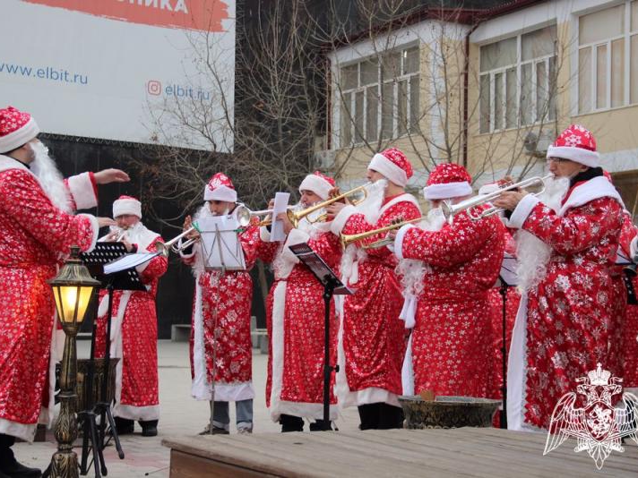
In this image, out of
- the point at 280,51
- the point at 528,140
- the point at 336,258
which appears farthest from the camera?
the point at 280,51

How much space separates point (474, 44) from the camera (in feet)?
68.1

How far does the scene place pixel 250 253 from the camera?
863 centimetres

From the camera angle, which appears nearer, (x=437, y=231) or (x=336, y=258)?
(x=437, y=231)

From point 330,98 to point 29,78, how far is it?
20.3ft

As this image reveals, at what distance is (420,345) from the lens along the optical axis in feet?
22.2

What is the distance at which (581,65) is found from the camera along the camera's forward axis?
19.1m

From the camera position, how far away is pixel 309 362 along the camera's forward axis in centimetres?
796

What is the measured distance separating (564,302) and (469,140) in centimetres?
1372

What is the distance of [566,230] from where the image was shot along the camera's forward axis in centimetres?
580

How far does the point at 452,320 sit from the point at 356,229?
1171 mm

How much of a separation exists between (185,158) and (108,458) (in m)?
13.7

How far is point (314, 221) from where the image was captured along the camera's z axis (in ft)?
26.6

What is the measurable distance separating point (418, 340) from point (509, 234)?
8.21ft

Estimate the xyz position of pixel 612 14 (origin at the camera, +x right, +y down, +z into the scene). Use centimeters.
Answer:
(539, -413, 1871)

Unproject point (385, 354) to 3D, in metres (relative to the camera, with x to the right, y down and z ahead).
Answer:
(0.49, 0.86, 7.51)

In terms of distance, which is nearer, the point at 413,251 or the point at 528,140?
the point at 413,251

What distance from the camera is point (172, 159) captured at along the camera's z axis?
21.8 metres

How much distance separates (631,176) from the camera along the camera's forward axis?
62.2 feet

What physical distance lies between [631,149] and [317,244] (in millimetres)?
11805

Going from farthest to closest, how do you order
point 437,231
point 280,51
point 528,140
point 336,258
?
point 280,51 → point 528,140 → point 336,258 → point 437,231

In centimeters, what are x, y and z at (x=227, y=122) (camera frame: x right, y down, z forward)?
(-189, -240, 2082)

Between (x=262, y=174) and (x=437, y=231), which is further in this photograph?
(x=262, y=174)
